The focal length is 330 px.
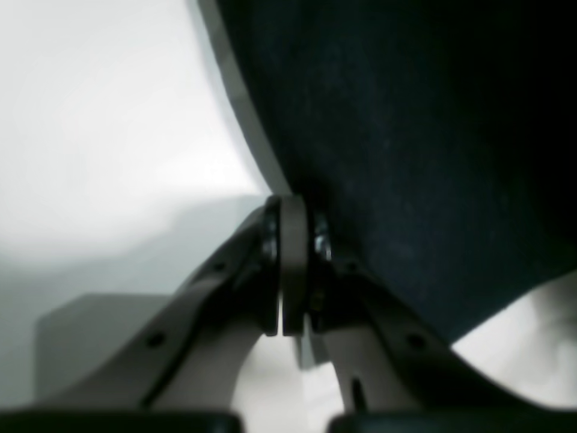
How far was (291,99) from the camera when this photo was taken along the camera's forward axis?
11.5 cm

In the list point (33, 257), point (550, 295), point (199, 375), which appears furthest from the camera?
point (550, 295)

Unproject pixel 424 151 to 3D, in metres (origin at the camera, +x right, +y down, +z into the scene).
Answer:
(0.054, -0.026, 0.130)

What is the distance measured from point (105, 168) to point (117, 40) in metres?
0.043

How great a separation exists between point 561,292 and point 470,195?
0.077 metres

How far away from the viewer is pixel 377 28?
11.6cm

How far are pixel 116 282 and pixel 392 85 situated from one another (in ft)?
0.405

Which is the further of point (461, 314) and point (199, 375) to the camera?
point (461, 314)

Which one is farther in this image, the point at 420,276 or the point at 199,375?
the point at 420,276

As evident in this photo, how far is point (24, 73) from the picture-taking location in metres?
0.105

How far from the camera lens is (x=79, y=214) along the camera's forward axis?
0.112 meters

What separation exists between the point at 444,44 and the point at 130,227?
13.4 centimetres

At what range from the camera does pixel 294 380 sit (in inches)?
5.24

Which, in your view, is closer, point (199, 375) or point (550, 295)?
point (199, 375)

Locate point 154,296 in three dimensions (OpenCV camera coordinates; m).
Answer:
(-0.049, 0.029, 0.119)

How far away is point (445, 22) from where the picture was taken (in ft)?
0.402

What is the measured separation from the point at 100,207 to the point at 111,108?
3.4 cm

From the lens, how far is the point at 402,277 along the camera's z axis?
129 millimetres

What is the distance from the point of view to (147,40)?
0.110m

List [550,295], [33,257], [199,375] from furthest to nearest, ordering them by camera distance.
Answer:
[550,295] > [33,257] > [199,375]

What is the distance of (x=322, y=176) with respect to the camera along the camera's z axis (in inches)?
4.79

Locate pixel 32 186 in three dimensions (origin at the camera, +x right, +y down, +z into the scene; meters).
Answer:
(-0.085, -0.010, 0.108)
